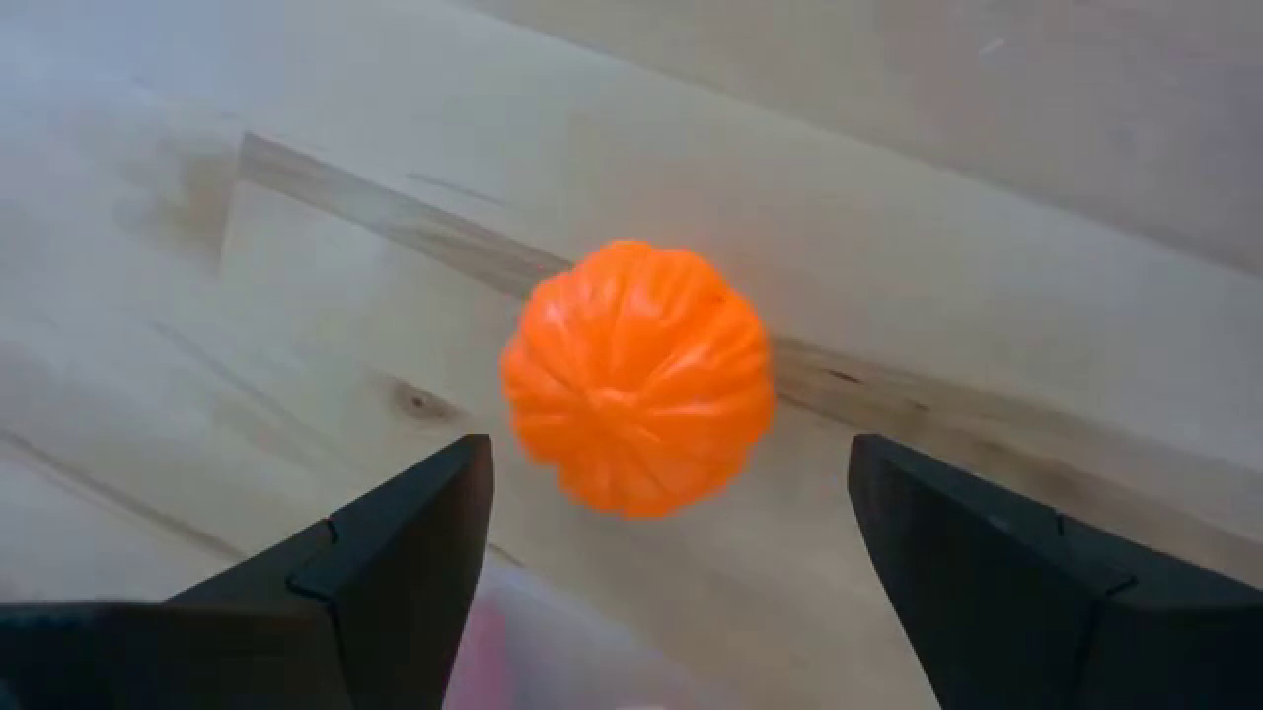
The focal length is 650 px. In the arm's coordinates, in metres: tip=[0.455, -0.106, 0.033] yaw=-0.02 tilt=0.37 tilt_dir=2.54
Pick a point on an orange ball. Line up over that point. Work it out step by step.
Orange ball: pixel (636, 375)
Going straight down, the gripper lands at: (693, 457)
Offset right in the image ≈ -0.010 m
Offset up in the image ≈ 0.014 m
Image right, in the arm's axes = (cos(yaw), sin(yaw)) = (cos(-0.02), sin(-0.02)) = (1.000, -0.020)
Image up, in the arm's axes = (-sin(yaw), cos(yaw)) = (0.020, 1.000)
Move = offset right × image right + offset up × image up = -0.010 × (1.000, -0.020) + 0.014 × (0.020, 1.000) = (-0.010, 0.014) m
Target = tip + move = (0.455, -0.106) + (-0.010, 0.014) = (0.445, -0.092) m
Length of the move = √((-0.010)² + 0.014²) = 0.017 m
Lined up before moving (within 0.02 m)? 0.017 < 0.02, so yes
